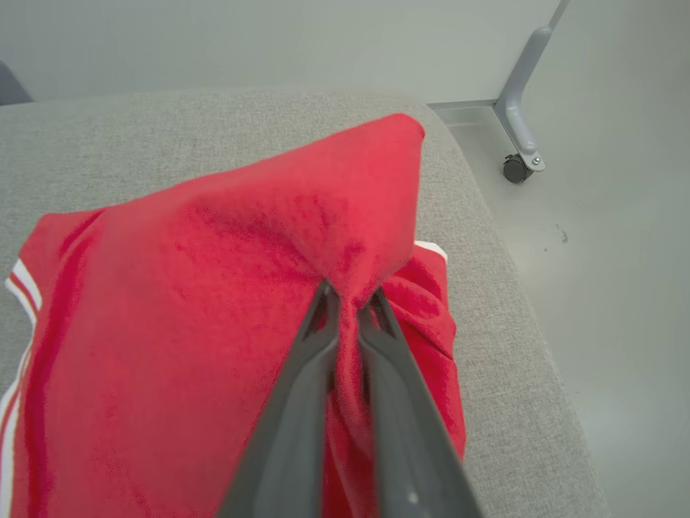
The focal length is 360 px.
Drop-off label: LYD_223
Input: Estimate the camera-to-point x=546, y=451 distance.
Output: 193 millimetres
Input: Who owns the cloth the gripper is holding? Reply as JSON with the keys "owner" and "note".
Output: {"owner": null, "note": "The photo doesn't show who owns the cloth."}
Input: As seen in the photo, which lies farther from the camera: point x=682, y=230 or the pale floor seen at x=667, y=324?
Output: point x=682, y=230
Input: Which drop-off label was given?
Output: LYD_223
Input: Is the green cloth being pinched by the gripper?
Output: The cloth being pinched by the gripper is red, not green.
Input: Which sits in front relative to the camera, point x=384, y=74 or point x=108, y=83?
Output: point x=108, y=83
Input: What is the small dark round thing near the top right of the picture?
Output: It is a caster wheel on the end of a grey leg.
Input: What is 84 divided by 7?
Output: 12
